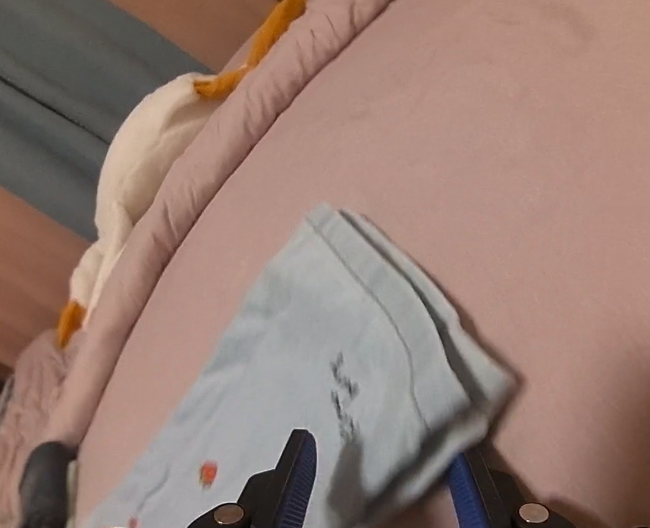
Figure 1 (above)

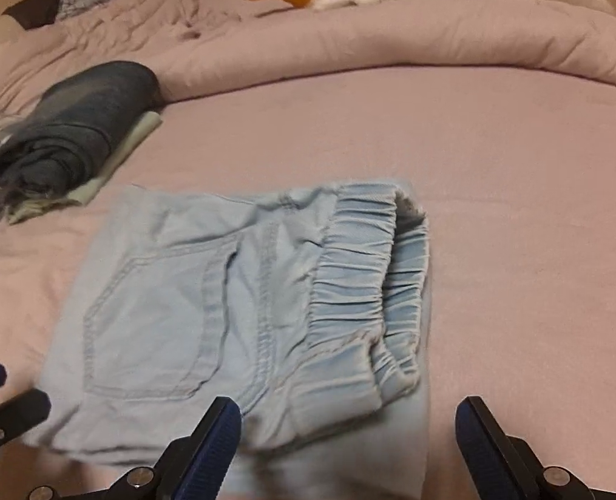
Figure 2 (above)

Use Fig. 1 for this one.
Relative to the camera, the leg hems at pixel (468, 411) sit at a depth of 9.3 centimeters.
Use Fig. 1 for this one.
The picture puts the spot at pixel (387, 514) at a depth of 9.5 centimeters.
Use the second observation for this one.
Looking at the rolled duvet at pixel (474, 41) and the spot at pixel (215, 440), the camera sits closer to the spot at pixel (215, 440).
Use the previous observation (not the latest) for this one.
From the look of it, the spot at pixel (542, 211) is 11.1 centimeters from the camera.
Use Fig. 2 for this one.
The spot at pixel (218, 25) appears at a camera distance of 65.8 centimeters.
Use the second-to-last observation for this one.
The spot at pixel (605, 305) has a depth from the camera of 8.0 centimeters.
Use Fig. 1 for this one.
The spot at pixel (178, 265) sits 51.6 centimeters from the camera.
